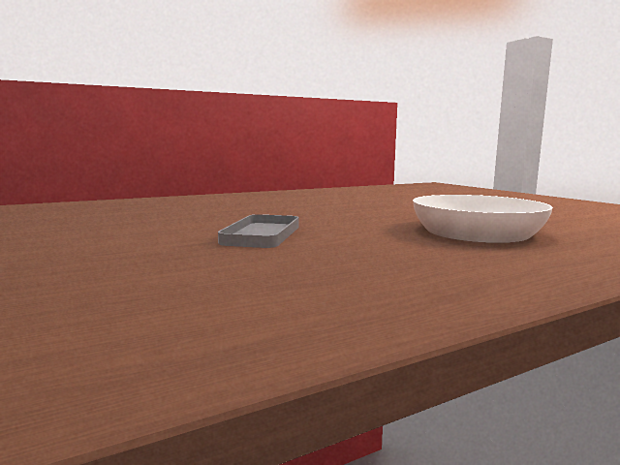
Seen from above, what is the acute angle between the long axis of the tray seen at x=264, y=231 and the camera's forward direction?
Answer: 11 deg.
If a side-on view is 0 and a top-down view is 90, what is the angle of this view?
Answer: 12 deg.
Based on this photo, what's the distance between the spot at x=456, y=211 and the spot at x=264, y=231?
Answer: 0.191 m.
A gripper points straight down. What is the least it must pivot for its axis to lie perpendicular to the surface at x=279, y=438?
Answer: 90 deg.
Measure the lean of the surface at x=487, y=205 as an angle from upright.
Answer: 22 deg.
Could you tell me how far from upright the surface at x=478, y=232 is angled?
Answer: 34 deg.
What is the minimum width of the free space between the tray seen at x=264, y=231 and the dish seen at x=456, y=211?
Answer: 0.125 m.
